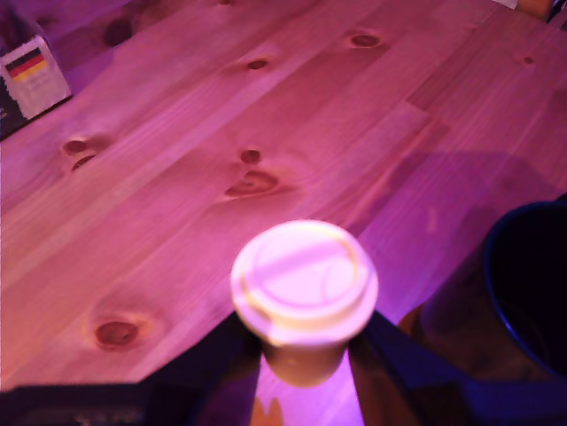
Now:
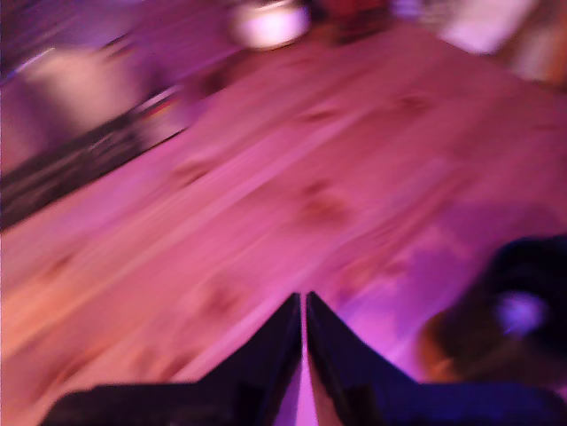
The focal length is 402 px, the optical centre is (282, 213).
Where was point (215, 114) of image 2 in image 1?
[117, 72]
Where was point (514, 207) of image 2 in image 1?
[502, 160]
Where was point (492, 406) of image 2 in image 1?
on the gripper
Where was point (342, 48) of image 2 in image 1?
out of view
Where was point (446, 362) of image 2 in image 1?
hidden
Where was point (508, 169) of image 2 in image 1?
[491, 114]
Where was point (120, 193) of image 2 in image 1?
out of view
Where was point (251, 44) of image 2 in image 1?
out of view
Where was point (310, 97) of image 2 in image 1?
[241, 41]
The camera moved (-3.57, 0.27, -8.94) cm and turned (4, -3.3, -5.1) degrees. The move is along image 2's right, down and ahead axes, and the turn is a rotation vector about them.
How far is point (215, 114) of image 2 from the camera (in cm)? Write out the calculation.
Same point in image 1: (117, 72)
Lens distortion: small
Corrected for the turn = (117, 72) rotated by (-4, 3.3, 5.1) degrees = (158, 93)
Disparity in x = 158 − 215 = -57 px
Pixels from centre = 158 − 282 = -124 px
Depth = (focal length × move right − pixels from centre × move ahead) ÷ disparity = (402 × (-3.57) − (-124) × (-8.94)) ÷ (-57) = (-1435.14 − 1108.56) ÷ (-57) = -2543.7 ÷ (-57) = 44.6 cm
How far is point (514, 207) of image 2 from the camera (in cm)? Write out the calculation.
Same point in image 1: (502, 160)
Lens distortion: small
Corrected for the turn = (502, 160) rotated by (-4, 3.3, 5.1) degrees = (535, 208)
Disparity in x = 535 − 514 = 21 px
Pixels from centre = 535 − 282 = 253 px
Depth = (focal length × move right − pixels from centre × move ahead) ÷ disparity = (402 × (-3.57) − 253 × (-8.94)) ÷ 21 = (-1435.14 − (-2261.82)) ÷ 21 = 826.68 ÷ 21 = 39.4 cm
